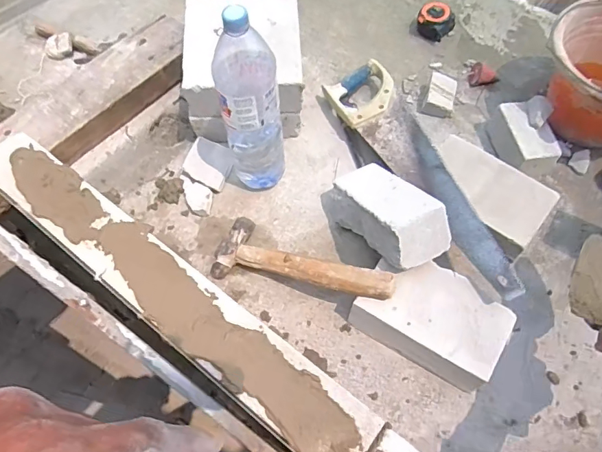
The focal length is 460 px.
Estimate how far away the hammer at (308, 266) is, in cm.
68.8
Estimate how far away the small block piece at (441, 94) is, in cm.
88.8
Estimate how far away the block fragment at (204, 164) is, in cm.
82.9
